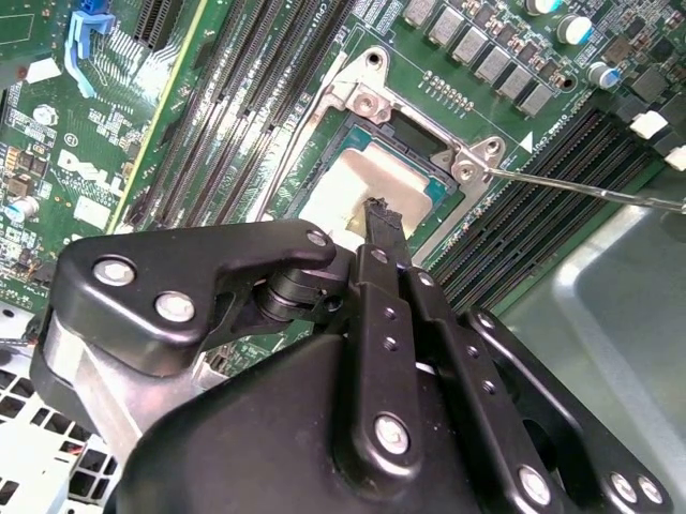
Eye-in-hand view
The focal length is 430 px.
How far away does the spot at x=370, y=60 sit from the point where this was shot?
15 centimeters
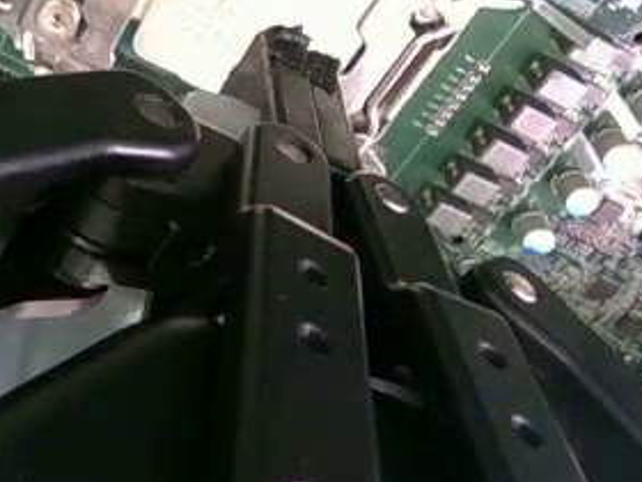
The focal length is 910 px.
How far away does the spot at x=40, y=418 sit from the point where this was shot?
7 centimeters
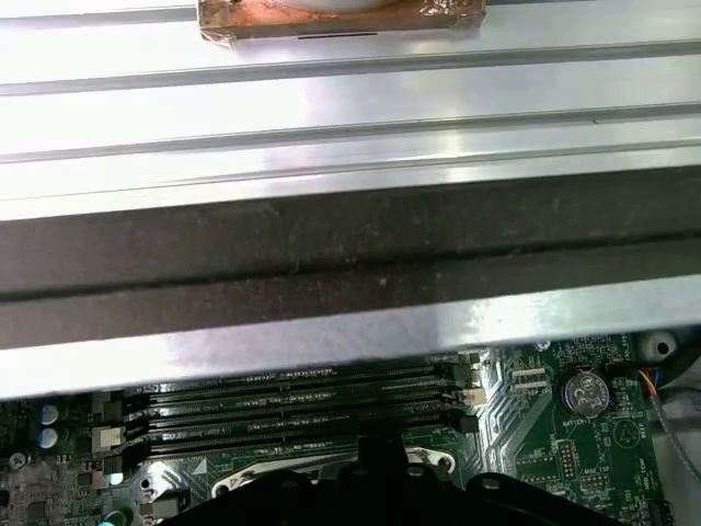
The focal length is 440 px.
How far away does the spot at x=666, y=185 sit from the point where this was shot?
5 centimeters
